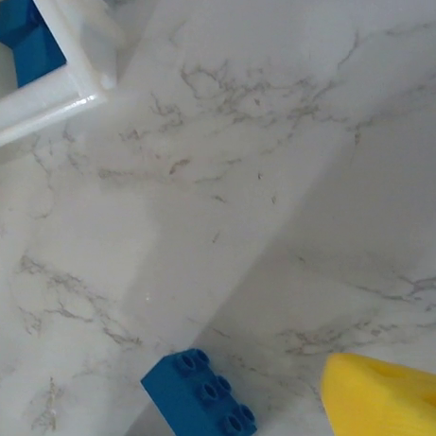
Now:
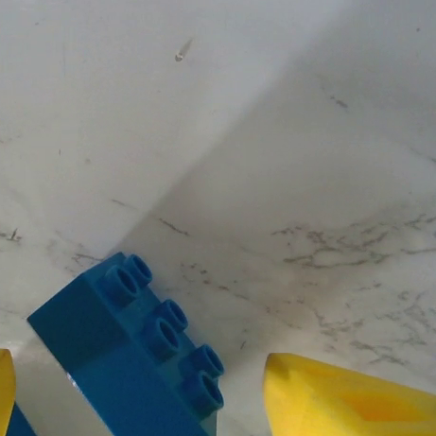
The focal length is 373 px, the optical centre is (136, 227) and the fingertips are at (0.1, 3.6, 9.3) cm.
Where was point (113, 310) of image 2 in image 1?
[180, 378]
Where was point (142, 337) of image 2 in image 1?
[195, 392]
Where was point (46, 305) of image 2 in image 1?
[148, 376]
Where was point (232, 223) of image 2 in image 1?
[252, 330]
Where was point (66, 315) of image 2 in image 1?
[158, 379]
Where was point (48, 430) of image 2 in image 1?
out of view
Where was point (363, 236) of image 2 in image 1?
[329, 335]
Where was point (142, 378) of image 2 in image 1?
[195, 414]
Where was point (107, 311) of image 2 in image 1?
[176, 378]
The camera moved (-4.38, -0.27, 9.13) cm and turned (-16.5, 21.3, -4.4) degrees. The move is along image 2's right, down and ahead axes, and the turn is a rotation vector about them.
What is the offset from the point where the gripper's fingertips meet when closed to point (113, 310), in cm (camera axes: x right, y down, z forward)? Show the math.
Same point in image 1: (180, 378)
Lens distortion: small
With the camera's turn undone = (180, 378) rotated by (16.5, -21.3, 4.4) degrees = (33, 262)
Disparity in x = 33 - 113 = -80 px
Pixels from centre = 33 - 136 = -103 px
Depth = (focal length * move right - pixels from centre * move ahead) / disparity = (373 * (-4.38) - (-103) * 9.13) / (-80) = (-1633.74 - (-940.39)) / (-80) = -693.35 / (-80) = 8.7 cm
Right of the camera = (x - centre x) * depth / focal length = (113 - 136) * 8.7 / 373 = -0.5 cm
Down from the camera = (y - centre y) * depth / focal length = (310 - 227) * 8.7 / 373 = 1.9 cm
Offset = (right, down, depth) - fingertips = (-0.5, 1.9, 8.7) - (0.1, 3.6, 9.3) = (-0.6, -1.7, -0.6) cm
Between the fingers? no
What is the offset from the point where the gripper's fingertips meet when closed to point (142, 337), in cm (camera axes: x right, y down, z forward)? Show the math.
Same point in image 1: (195, 392)
Lens distortion: small
With the camera's turn undone = (195, 392) rotated by (16.5, -21.3, 4.4) degrees = (46, 274)
Disparity in x = 46 - 142 = -96 px
Pixels from centre = 46 - 136 = -90 px
Depth = (focal length * move right - pixels from centre * move ahead) / disparity = (373 * (-4.38) - (-90) * 9.13) / (-96) = (-1633.74 - (-821.7)) / (-96) = -812.04 / (-96) = 8.5 cm
Right of the camera = (x - centre x) * depth / focal length = (142 - 136) * 8.5 / 373 = 0.1 cm
Down from the camera = (y - centre y) * depth / focal length = (337 - 227) * 8.5 / 373 = 2.5 cm
Offset = (right, down, depth) - fingertips = (0.1, 2.5, 8.5) - (0.1, 3.6, 9.3) = (0.0, -1.1, -0.8) cm
Between the fingers? maybe
